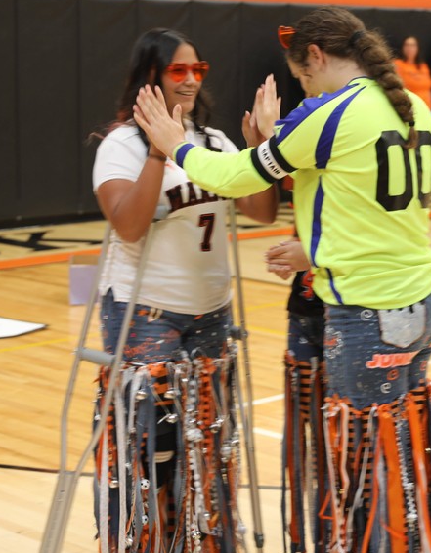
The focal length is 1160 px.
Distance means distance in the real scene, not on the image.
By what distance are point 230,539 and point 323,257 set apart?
3.44 feet

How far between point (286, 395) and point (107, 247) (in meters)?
0.69

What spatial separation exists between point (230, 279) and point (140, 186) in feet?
1.67

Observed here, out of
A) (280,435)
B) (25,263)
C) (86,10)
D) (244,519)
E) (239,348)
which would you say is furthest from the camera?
(86,10)

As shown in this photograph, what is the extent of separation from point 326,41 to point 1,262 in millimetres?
6620

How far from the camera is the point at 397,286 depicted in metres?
2.81

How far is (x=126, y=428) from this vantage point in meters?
3.27

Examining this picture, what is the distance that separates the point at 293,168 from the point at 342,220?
17 centimetres

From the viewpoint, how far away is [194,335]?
336cm

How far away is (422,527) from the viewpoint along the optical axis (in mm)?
2956

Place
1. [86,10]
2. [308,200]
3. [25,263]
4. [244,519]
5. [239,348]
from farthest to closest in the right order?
[86,10] → [25,263] → [239,348] → [244,519] → [308,200]

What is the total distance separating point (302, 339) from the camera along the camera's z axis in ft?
10.9

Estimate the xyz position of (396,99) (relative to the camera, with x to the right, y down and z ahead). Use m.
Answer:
(0.43, -0.42, 2.78)

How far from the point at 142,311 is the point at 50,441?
1.83m

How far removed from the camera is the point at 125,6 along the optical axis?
1138 centimetres

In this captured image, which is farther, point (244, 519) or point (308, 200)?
point (244, 519)

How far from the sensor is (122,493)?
3.26 meters

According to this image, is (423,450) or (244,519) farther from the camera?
(244,519)

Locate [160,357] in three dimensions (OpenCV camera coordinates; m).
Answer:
(-0.15, 0.23, 3.27)

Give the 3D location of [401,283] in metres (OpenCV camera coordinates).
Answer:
(0.45, 0.02, 2.82)

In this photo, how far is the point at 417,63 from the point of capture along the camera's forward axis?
13800mm

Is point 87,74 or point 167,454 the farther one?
point 87,74

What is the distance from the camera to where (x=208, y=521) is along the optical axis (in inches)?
133
